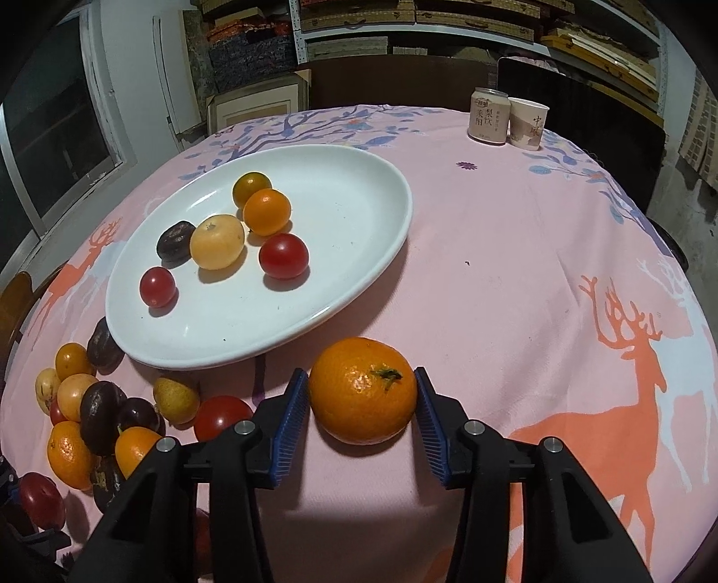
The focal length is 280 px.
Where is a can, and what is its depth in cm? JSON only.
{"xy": [489, 110], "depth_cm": 30.6}
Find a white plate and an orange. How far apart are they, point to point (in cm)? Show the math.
White plate: at (350, 199), depth ~ 22.5 cm
Orange: at (362, 385), depth ~ 9.7 cm
Difference across the image ~ 12.0 cm
Depth difference = 22.5 - 9.7 = 12.8 cm
Distance = sqrt(difference across the image**2 + depth difference**2) = sqrt(12.0**2 + 12.8**2) = 17.5 cm
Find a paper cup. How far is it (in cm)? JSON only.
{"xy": [527, 118], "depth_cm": 29.9}
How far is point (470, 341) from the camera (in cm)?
14.1
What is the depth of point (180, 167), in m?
0.39
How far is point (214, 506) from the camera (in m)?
0.04
